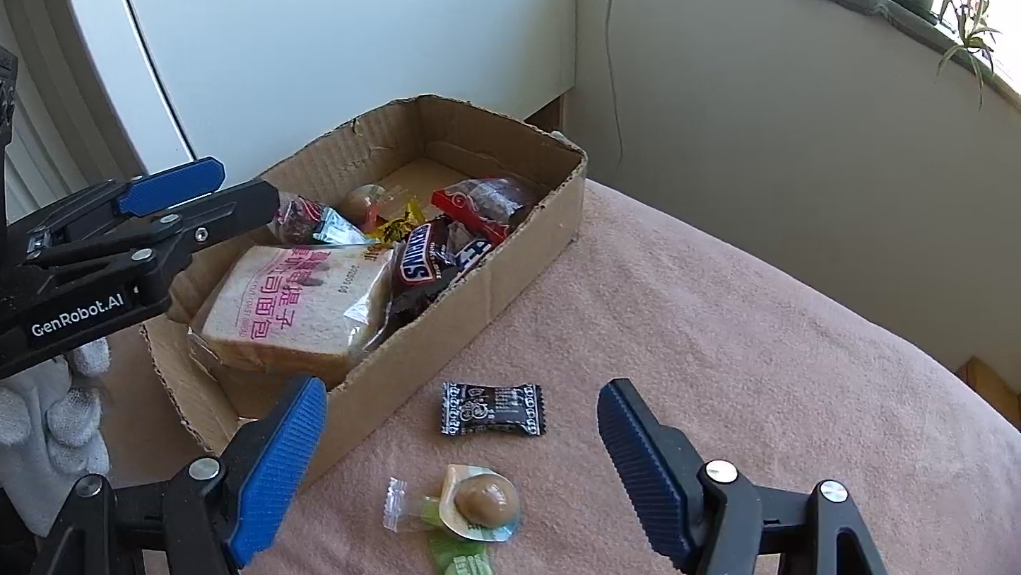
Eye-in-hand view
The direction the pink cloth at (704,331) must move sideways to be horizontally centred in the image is left.
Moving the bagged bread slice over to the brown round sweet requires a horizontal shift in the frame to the right.
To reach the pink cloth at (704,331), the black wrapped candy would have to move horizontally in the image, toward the right.
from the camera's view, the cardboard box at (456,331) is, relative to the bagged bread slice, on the right.
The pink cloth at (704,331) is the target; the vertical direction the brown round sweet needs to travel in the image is up.
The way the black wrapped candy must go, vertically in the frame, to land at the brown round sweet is down.
